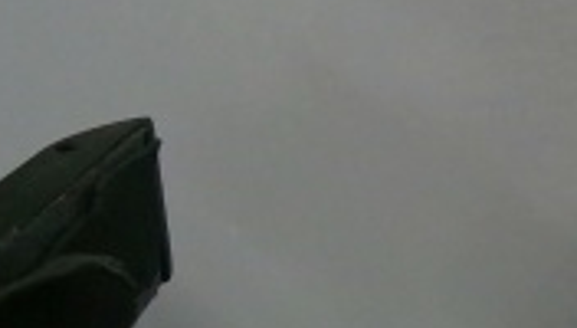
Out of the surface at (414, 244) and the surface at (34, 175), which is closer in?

the surface at (34, 175)

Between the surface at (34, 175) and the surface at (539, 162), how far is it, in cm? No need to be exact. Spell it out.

ten centimetres

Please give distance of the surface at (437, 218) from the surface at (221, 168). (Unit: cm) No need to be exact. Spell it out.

five centimetres

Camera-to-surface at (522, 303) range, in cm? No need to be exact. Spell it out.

fourteen centimetres

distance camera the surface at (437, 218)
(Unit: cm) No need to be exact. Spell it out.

fifteen centimetres

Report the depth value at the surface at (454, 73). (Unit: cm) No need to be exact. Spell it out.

sixteen centimetres

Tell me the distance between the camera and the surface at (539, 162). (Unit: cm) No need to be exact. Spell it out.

fifteen centimetres

